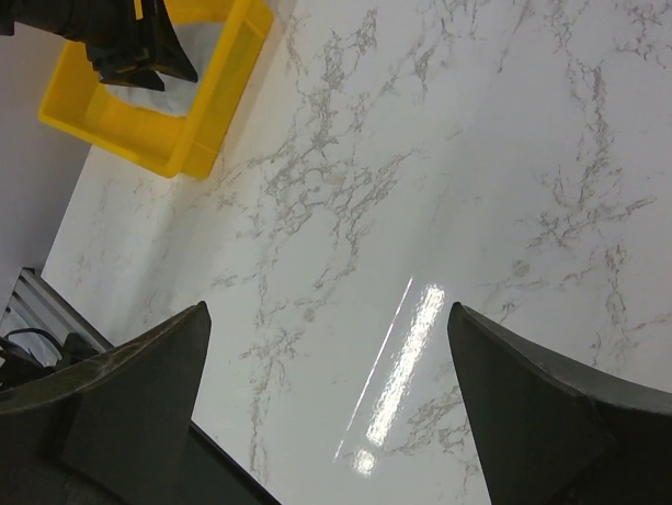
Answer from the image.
Looking at the spot at (513, 498) and the spot at (464, 91), what sits nearer the lens is the spot at (513, 498).
Taking depth into account, the spot at (315, 396) and the spot at (338, 351) are 4.8 cm apart.
Measured from the camera, the spot at (338, 351) is 39.2 cm away.
The distance from the camera to the spot at (669, 482) is 5.6 cm.
The 3D distance between the spot at (464, 91) and the spot at (184, 212) comes to 35.4 cm.
